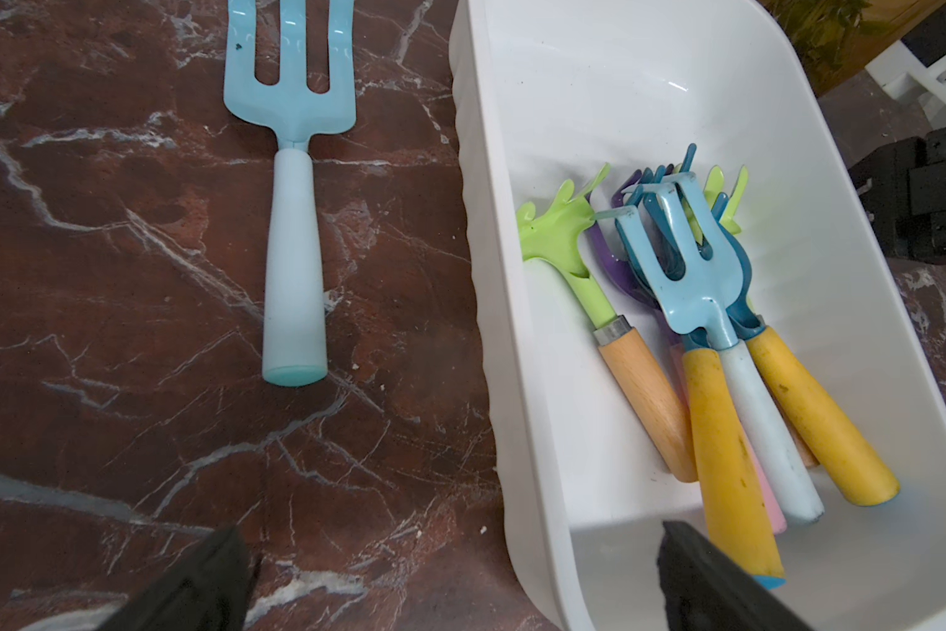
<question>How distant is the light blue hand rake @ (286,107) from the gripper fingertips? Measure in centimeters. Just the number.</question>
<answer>20.6</answer>
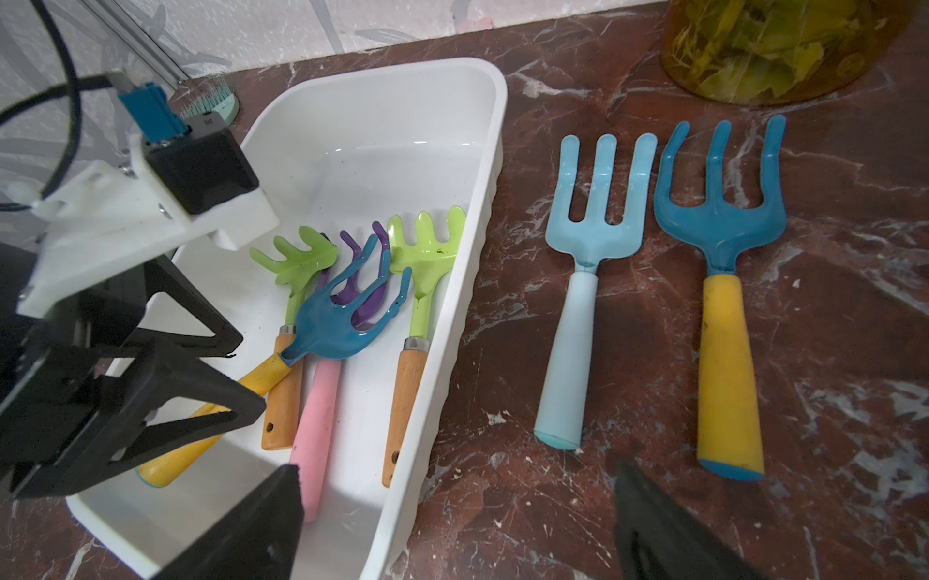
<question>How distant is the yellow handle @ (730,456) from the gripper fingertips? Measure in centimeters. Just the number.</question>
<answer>14.8</answer>
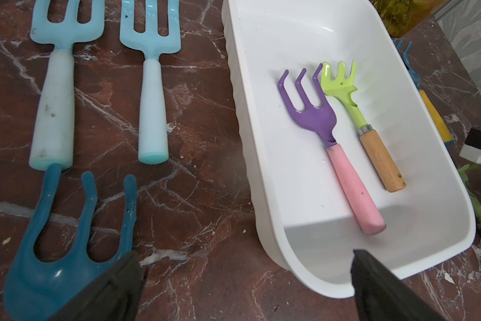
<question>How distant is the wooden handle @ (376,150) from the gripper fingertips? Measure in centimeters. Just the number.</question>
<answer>26.9</answer>
